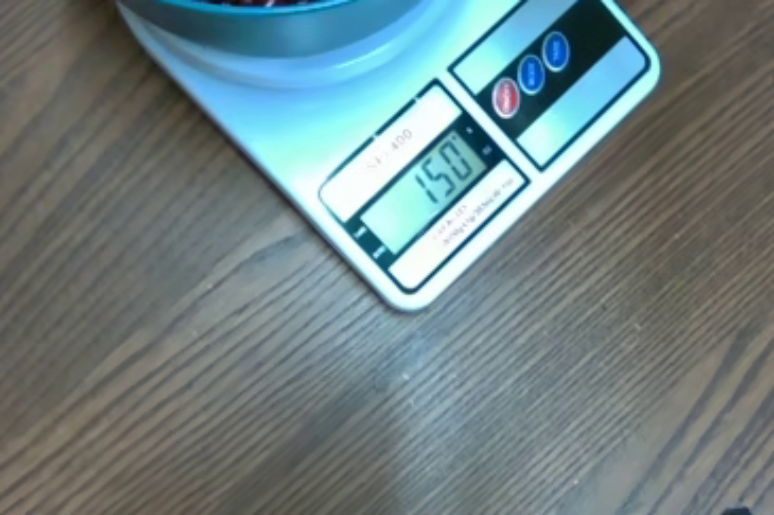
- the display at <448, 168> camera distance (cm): 27.0
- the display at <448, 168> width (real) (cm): 2.1
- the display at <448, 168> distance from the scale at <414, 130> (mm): 20
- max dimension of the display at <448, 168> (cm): 5.0
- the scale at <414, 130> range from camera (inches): 10.6
